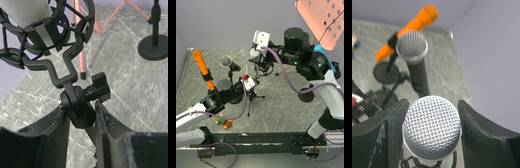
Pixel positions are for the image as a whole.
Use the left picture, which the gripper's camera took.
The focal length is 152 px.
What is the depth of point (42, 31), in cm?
11.9
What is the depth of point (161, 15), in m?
0.582
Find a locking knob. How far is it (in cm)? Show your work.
Location: (98, 89)
Edge pixels: (84, 92), (108, 85)
Span in the image = √((108 − 84)² + (92 − 85)²) = 25 px
True span ≈ 1.7 cm
Distance = focal length × true span ÷ span in the image = 152 × 1.7 ÷ 25 = 10.3 cm
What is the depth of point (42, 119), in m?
0.091
